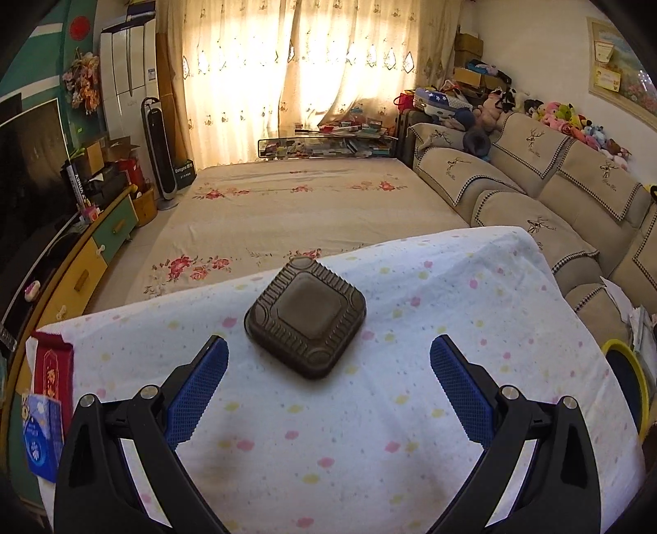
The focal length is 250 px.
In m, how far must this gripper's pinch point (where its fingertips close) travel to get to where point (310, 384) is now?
0.047

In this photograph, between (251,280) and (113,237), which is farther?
(113,237)

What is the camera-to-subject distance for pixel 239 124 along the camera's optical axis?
204.6cm

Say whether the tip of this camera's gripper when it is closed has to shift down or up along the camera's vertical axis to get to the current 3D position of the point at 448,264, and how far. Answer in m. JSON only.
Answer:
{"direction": "up", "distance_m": 0.041}

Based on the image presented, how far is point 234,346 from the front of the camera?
16.2cm

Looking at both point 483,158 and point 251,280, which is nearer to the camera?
point 251,280

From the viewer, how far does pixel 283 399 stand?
0.144m

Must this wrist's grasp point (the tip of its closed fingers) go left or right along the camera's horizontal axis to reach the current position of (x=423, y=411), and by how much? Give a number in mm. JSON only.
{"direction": "right", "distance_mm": 63}

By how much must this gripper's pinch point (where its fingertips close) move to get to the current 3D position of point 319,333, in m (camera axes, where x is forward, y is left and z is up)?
(0.017, 0.004, -0.003)

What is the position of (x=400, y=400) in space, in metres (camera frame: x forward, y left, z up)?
(0.145, -0.048, -0.085)

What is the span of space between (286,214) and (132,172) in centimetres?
134.8

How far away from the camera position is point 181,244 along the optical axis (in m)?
1.139

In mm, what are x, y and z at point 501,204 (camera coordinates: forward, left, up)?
(1021, -874, 332)

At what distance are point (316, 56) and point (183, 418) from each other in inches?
103.37

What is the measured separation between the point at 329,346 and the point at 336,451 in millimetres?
67

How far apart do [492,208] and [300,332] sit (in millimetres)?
1298

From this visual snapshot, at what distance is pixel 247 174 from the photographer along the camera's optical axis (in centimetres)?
179.4

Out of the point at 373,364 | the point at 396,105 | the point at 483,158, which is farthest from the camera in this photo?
the point at 396,105

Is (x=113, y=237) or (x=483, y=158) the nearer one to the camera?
(x=113, y=237)

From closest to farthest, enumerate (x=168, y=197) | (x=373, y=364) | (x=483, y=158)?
(x=373, y=364) → (x=483, y=158) → (x=168, y=197)

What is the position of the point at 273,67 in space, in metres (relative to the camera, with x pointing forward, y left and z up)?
(1.749, 0.494, 1.875)

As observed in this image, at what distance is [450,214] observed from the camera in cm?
139.6

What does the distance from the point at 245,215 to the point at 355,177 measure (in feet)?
2.770

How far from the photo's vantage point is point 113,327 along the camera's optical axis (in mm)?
149

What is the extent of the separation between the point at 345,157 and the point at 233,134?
3.692 feet

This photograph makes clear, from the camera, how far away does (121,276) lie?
1.148 m

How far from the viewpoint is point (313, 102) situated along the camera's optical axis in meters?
2.076
